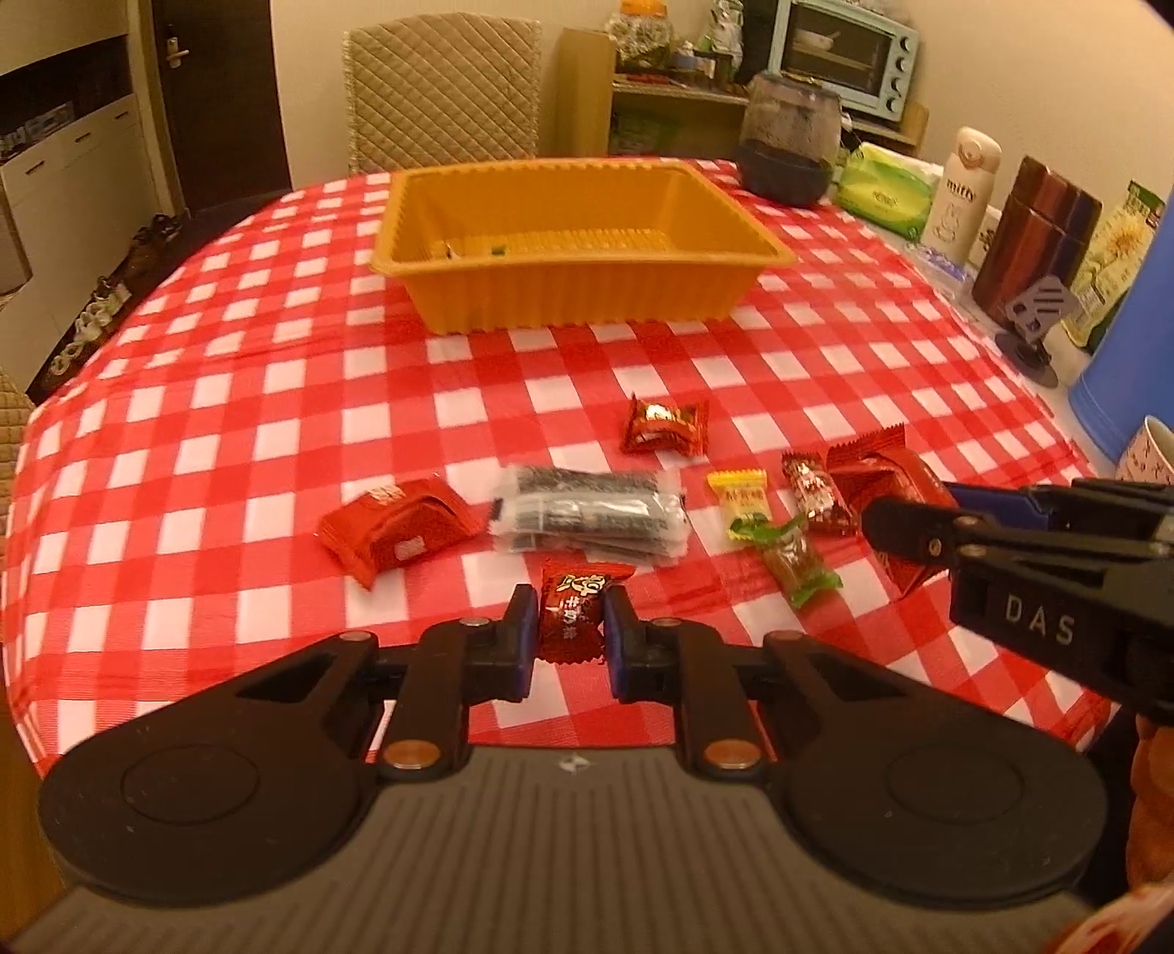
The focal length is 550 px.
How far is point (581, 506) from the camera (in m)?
0.237
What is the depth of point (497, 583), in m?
0.234
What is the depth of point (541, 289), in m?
0.326
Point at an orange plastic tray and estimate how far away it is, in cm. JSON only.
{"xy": [585, 220], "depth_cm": 46.9}
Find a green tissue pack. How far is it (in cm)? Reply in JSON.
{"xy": [890, 190], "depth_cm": 57.6}
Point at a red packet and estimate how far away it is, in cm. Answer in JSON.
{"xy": [389, 525], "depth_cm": 22.2}
